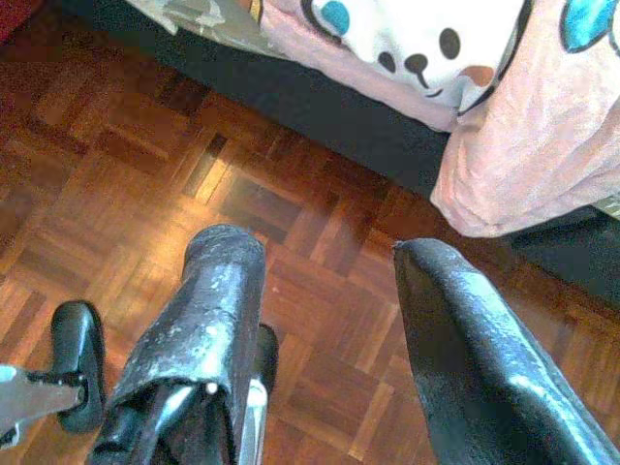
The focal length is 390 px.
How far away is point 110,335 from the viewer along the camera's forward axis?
0.643 metres

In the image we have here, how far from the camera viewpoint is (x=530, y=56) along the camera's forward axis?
0.284 metres

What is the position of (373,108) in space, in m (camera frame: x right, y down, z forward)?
(0.083, -0.148, 0.485)

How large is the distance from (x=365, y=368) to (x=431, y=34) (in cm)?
54.5

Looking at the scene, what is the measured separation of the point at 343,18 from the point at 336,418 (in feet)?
1.984

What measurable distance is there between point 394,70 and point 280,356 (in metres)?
0.498

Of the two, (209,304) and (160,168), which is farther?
(160,168)

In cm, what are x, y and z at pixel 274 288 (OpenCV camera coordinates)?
(-5.7, 10.8, 68.4)

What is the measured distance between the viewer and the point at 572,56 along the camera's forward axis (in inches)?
10.67

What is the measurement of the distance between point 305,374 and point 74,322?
1.270ft

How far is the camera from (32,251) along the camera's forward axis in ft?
2.132

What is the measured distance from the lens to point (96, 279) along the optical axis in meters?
0.654

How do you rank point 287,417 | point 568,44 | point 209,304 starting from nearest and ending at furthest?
1. point 209,304
2. point 568,44
3. point 287,417

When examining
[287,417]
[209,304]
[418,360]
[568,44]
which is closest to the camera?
[209,304]

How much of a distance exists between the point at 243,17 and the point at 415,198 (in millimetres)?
446

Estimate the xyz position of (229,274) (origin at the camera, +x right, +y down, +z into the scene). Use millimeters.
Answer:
(-14, 9, 70)

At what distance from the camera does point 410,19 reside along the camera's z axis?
31.7cm

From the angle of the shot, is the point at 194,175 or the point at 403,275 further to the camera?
the point at 194,175

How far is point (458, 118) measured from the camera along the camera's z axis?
382 mm

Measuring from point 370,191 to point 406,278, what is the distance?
2.097 feet

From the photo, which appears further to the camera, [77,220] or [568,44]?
[77,220]

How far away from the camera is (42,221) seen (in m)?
0.659

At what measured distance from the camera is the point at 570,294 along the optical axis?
724 millimetres
